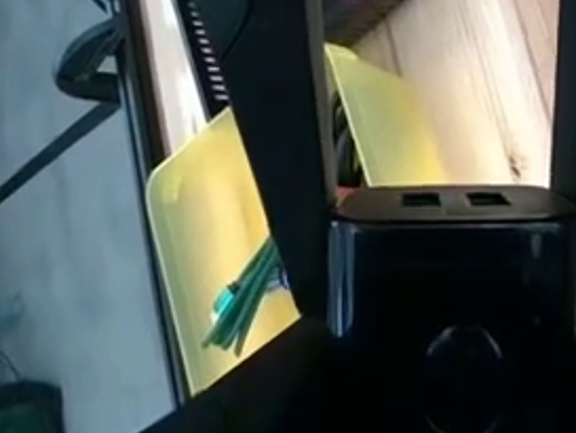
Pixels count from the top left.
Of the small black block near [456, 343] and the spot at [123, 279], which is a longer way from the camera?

the spot at [123, 279]

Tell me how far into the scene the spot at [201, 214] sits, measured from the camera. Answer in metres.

approx. 0.475 m

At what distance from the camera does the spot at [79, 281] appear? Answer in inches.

approx. 103.3 in

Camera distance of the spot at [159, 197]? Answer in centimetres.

approx. 46.5 cm

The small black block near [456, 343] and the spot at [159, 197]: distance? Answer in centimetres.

approx. 40.7 cm

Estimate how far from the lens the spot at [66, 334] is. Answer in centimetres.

approx. 271.1 cm

